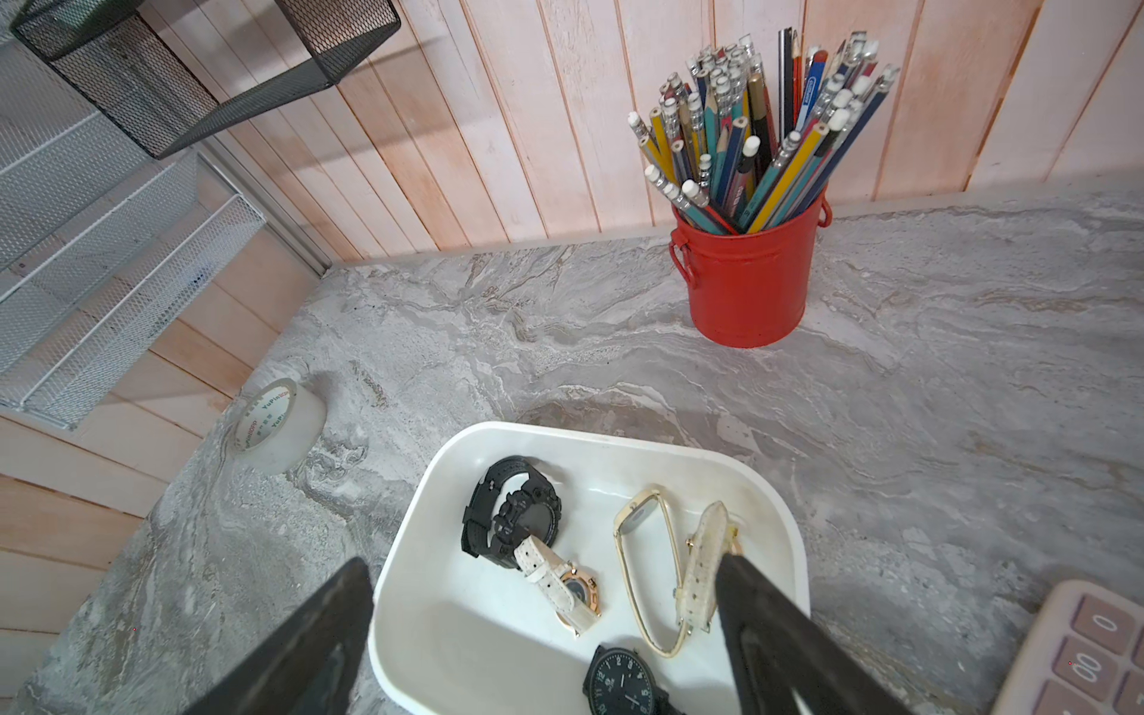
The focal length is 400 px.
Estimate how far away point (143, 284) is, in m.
0.51
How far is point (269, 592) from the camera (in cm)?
38.9
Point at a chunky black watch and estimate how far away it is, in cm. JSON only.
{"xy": [530, 510], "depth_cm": 28.3}
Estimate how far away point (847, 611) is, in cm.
22.6
